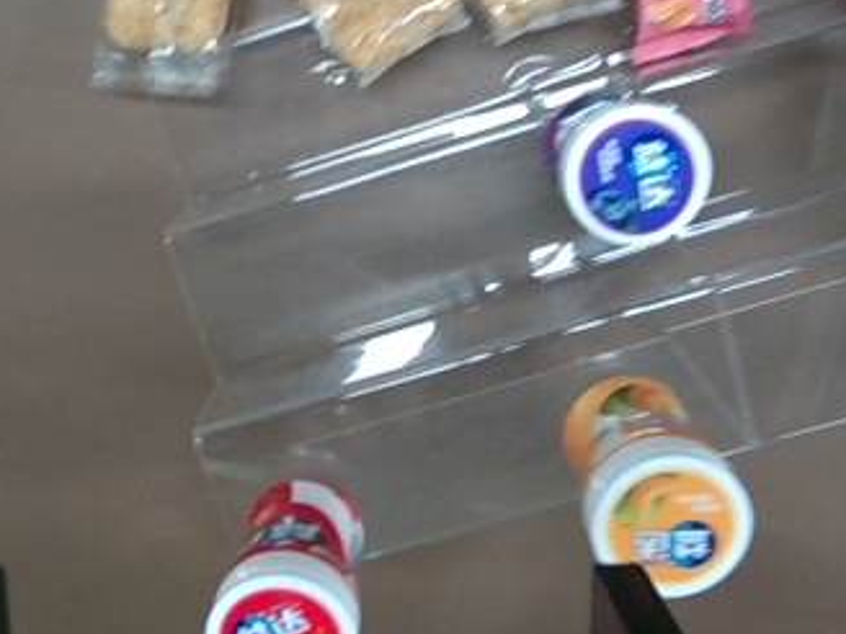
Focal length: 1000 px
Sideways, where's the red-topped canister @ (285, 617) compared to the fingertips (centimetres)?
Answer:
left by 2.2
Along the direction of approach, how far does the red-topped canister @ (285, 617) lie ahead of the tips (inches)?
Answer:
7.3
